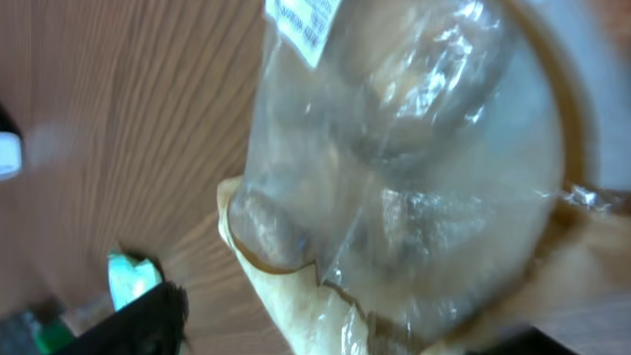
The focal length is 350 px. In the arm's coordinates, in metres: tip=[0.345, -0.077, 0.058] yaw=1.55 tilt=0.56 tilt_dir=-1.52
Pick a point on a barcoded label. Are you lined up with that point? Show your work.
Barcoded label: pixel (302, 2)
Going straight down, the gripper lands at: (407, 201)
Gap right in the picture: about -0.051 m
Gap up in the picture: about 0.073 m
Picture right, in the arm's axes = (cos(yaw), sin(yaw)) = (cos(1.55), sin(1.55)) = (0.021, 1.000)
Picture up, in the arm's axes = (-sin(yaw), cos(yaw)) = (-1.000, 0.021)
Move = gap right * picture right + gap up * picture up = -0.051 * (0.021, 1.000) + 0.073 * (-1.000, 0.021) = (-0.074, -0.049) m
Goal = tip + move = (0.345, -0.077) + (-0.074, -0.049) = (0.271, -0.126) m
Distance to move = sqrt((-0.074)^2 + (-0.049)^2) = 0.089 m
Lined up (within 0.02 m)? 0.089 >= 0.02, so no
